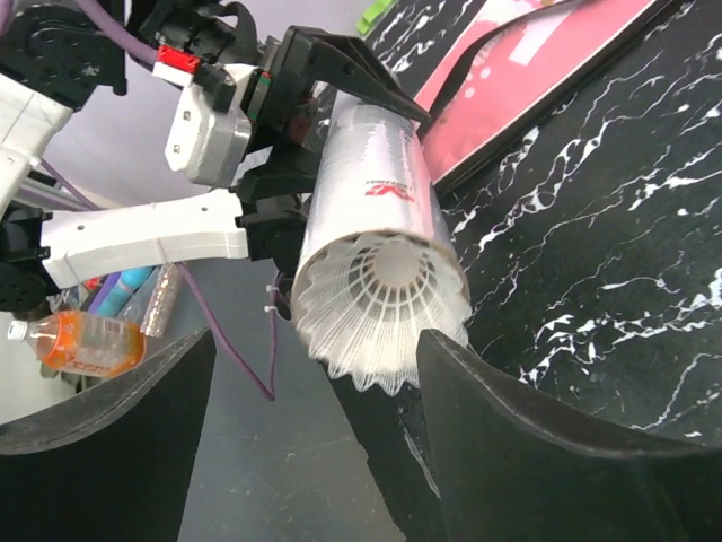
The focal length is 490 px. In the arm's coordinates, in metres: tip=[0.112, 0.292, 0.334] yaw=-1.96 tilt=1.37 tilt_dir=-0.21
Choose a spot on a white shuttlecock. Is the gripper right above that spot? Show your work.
White shuttlecock: at (384, 290)
Spot straight below the gripper: (595, 439)
Gap right in the picture ≈ -0.005 m
Gap up in the picture ≈ 0.034 m
Picture right, in the arm's axes = (cos(yaw), sin(yaw)) = (cos(-1.96), sin(-1.96)) = (-0.379, -0.925)
Picture up, in the arm's axes = (-sin(yaw), cos(yaw)) = (0.925, -0.379)
Move = gap right · picture right + gap up · picture up = -0.005 · (-0.379, -0.925) + 0.034 · (0.925, -0.379) = (0.033, -0.008) m
New position = tip + move = (0.112, 0.292) + (0.033, -0.008) = (0.145, 0.284) m
Distance to move = √(0.033² + (-0.008)²) = 0.034 m
Lined up (within 0.02 m)? 0.034 ≥ 0.02, so no
